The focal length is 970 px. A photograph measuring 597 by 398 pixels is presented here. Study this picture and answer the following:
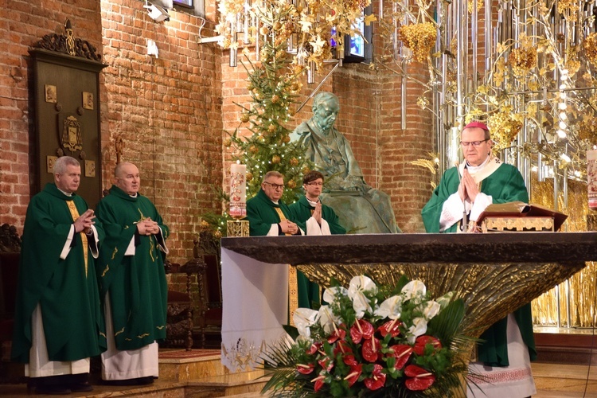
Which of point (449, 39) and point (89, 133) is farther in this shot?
point (449, 39)

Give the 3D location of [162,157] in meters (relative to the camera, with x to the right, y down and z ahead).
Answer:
(-1.53, -0.47, 10.91)

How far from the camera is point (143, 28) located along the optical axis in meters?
10.7

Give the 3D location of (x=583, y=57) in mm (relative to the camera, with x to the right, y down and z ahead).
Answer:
(3448, -1707, 11680)

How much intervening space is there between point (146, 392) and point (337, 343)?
13.2ft

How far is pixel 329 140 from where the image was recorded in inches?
416

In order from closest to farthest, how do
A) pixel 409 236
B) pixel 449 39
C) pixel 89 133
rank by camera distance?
pixel 409 236
pixel 89 133
pixel 449 39

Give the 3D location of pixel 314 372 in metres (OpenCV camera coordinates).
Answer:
(0.06, 0.67, 3.75)

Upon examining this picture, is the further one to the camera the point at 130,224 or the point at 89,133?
the point at 89,133

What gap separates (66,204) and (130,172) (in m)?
0.62

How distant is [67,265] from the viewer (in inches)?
279

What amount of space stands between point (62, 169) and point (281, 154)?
3119 mm

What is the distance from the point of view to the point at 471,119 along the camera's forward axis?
8328 mm

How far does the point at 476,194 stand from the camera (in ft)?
18.2

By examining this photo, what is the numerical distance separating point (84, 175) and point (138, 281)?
1728mm

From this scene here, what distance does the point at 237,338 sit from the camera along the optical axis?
5164 millimetres

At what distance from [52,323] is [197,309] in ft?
11.4

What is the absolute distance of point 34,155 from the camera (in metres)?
8.48

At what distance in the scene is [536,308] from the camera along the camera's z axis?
10.2m

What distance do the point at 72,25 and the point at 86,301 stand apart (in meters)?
3.12

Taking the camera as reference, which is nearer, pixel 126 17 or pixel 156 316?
pixel 156 316

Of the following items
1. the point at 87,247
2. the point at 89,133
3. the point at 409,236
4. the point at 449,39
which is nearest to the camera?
the point at 409,236

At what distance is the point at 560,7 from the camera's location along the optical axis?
9648 millimetres
